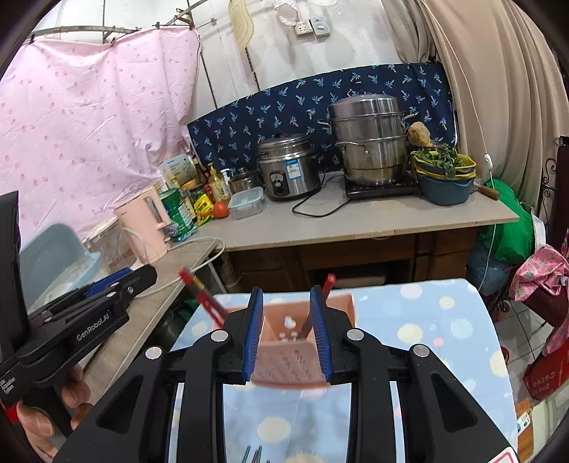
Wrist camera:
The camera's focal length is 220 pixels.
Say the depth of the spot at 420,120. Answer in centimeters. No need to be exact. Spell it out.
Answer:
seventy-nine centimetres
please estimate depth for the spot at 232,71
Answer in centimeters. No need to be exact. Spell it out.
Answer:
ninety-eight centimetres
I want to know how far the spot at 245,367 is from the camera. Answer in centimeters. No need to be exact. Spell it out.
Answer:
seven centimetres
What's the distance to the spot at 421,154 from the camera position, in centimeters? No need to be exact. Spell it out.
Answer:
fifty-eight centimetres
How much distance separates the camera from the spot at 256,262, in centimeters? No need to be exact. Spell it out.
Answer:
eighty-eight centimetres
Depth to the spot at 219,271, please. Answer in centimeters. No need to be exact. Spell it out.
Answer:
eighty-six centimetres
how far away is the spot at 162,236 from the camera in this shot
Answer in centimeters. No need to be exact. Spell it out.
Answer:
seventy-three centimetres
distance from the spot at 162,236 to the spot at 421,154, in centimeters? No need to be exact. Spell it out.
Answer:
ninety-five centimetres
